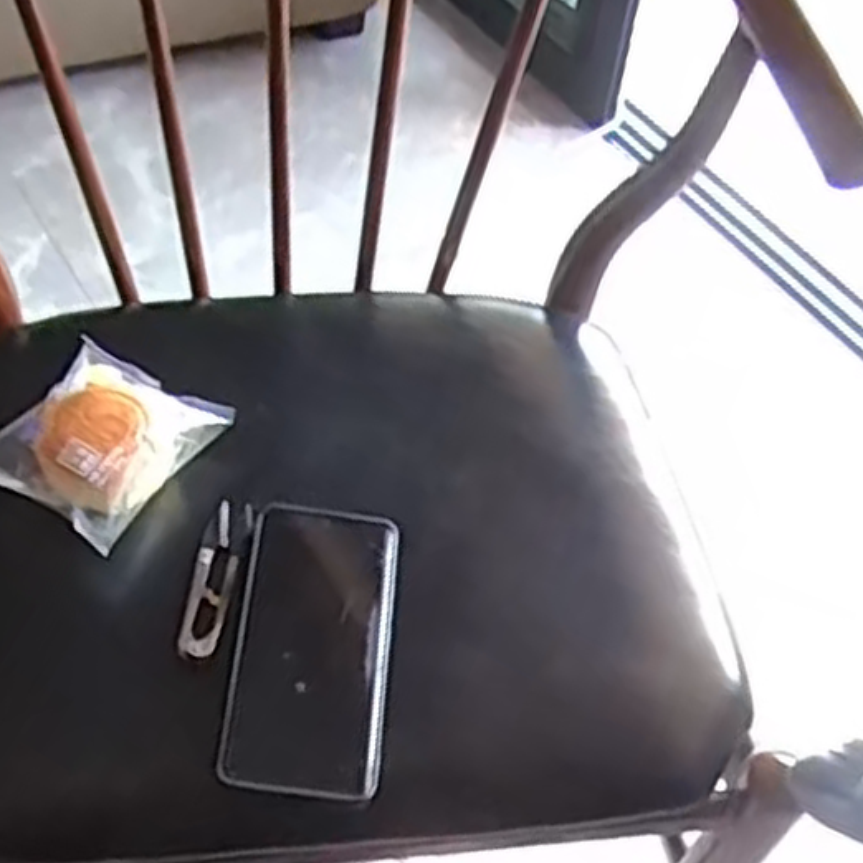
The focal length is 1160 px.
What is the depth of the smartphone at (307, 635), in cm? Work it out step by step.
Opposite edges: (335, 512), (293, 796)
Physical span across the view ≈ 14.7 cm
Span in the image = √((335 − 293)² + (796 − 512)²) = 287 px
Depth = focal length × physical span ÷ span in the image = 1160 × 14.7 ÷ 287 = 59.4 cm
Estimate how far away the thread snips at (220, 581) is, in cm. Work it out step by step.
Opposite edges: (235, 504), (186, 660)
Physical span across the view ≈ 8.7 cm
Span in the image = √((235 − 186)² + (660 − 504)²) = 164 px
Depth = focal length × physical span ÷ span in the image = 1160 × 8.7 ÷ 164 = 61.5 cm
